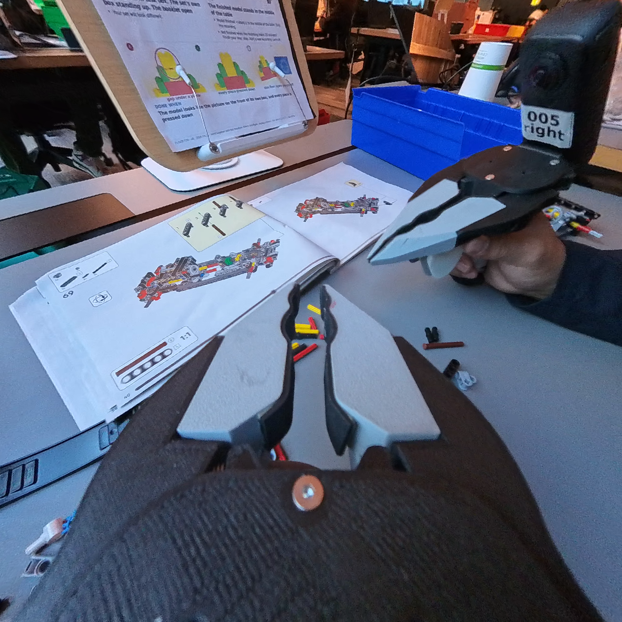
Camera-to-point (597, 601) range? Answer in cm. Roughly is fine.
About 14 centimeters.
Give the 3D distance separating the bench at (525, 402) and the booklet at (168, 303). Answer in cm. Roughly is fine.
About 32 centimeters.
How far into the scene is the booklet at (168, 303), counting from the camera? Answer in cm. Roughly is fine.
About 25 centimeters.
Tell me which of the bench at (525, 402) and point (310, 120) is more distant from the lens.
Point (310, 120).
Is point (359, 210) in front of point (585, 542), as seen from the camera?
Nope.
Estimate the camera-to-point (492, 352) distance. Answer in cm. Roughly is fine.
About 24 centimeters.
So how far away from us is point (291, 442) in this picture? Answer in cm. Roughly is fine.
About 18 centimeters.
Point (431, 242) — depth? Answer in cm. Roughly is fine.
About 20 centimeters.
